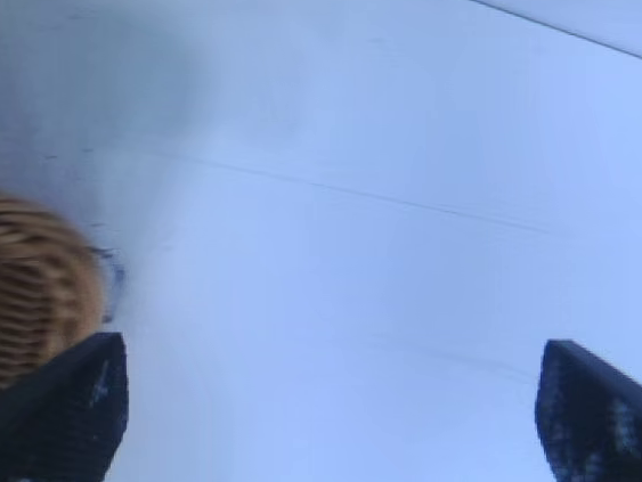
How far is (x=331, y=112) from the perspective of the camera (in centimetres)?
28.3

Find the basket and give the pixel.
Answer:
(18, 295)

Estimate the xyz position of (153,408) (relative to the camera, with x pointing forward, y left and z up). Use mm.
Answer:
(278, 78, -78)

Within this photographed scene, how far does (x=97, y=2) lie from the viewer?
274mm

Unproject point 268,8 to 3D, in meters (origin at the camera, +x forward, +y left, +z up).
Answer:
(0.281, 0.025, 0.112)

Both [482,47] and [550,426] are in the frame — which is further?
[482,47]

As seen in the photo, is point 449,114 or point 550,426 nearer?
point 550,426

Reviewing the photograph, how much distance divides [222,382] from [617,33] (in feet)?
0.86

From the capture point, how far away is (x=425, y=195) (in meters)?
0.29

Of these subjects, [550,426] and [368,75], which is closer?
[550,426]

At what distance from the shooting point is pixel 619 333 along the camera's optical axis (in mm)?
293

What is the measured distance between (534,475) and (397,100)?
19.6 cm

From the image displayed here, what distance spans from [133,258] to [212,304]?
42 mm

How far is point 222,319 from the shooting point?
280 millimetres

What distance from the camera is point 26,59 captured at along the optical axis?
0.27m

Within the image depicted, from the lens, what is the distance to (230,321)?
0.28m

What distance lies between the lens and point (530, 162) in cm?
29.0

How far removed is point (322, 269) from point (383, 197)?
4.6 centimetres
